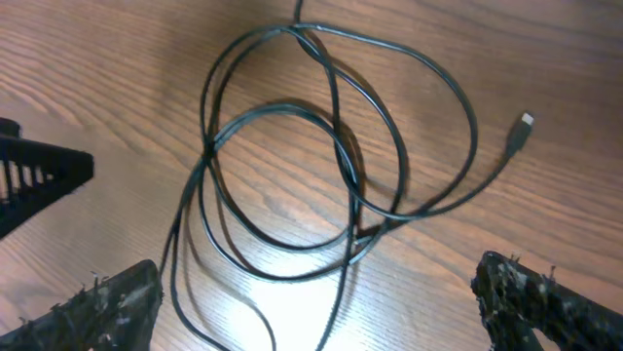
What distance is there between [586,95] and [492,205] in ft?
0.333

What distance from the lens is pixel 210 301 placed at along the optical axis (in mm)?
300

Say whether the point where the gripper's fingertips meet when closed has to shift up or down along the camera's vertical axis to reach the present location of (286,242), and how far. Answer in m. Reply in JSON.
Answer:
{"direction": "down", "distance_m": 0.026}

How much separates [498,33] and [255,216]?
0.251 m

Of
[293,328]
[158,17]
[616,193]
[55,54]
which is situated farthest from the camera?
[55,54]

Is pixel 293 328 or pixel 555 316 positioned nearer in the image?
pixel 555 316

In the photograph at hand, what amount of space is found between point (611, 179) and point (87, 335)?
300 millimetres

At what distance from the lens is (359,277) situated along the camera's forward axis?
0.262 metres

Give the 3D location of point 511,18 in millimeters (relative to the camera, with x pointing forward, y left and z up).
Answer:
(242, -157, 120)

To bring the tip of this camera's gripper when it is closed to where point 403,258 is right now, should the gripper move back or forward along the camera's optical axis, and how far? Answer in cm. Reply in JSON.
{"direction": "forward", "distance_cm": 15.8}

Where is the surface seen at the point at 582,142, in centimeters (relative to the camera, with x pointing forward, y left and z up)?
(22.3, -19.6, 2.2)

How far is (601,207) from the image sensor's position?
218 mm

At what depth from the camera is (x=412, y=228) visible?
253mm

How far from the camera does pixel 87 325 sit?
2.53 inches

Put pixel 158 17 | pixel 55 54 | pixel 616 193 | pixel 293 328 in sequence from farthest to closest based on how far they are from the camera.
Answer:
pixel 55 54 → pixel 158 17 → pixel 293 328 → pixel 616 193

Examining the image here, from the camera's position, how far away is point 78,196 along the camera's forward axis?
356 mm

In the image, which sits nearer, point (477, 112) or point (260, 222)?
point (477, 112)

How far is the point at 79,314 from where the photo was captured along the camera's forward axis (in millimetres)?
65

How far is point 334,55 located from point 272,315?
23.8cm

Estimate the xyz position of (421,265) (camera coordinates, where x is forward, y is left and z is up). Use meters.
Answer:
(0.249, -0.089, -0.072)

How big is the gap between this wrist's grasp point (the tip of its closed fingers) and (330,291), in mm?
186

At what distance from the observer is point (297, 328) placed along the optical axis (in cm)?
27.4

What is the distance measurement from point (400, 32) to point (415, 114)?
0.072 m

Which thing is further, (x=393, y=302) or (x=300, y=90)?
(x=300, y=90)

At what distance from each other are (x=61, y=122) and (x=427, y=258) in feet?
1.396

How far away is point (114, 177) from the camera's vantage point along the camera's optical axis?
1.124ft

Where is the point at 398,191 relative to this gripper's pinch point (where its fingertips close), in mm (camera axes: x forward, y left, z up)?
(160, -73, 21)
